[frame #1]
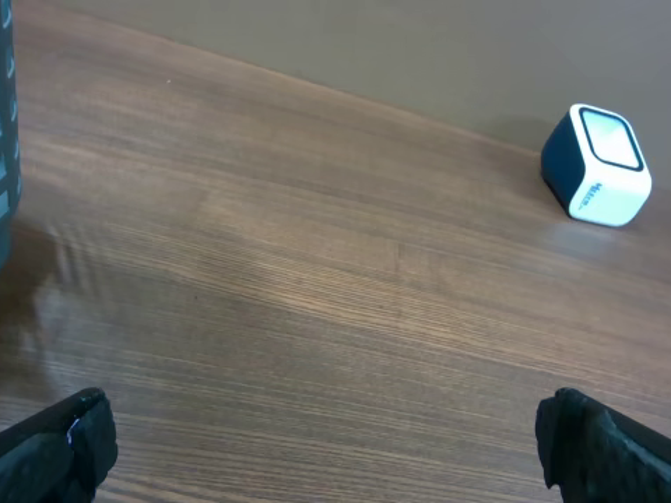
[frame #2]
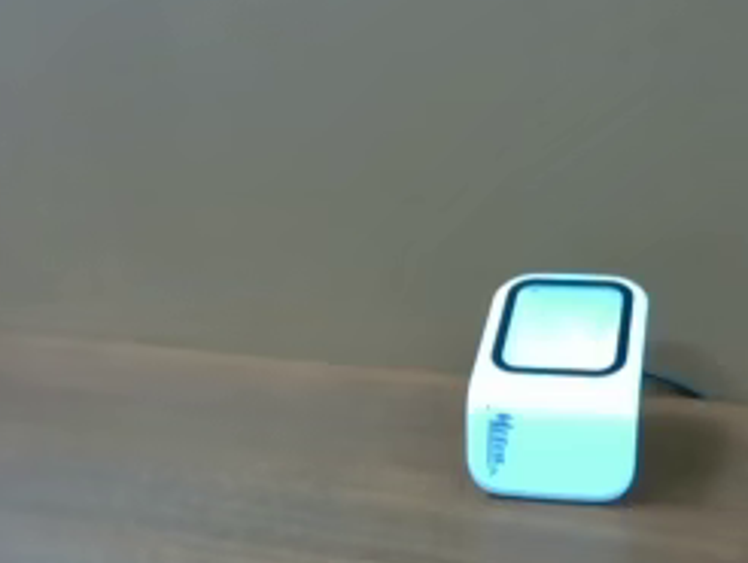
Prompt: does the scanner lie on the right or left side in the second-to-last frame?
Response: right

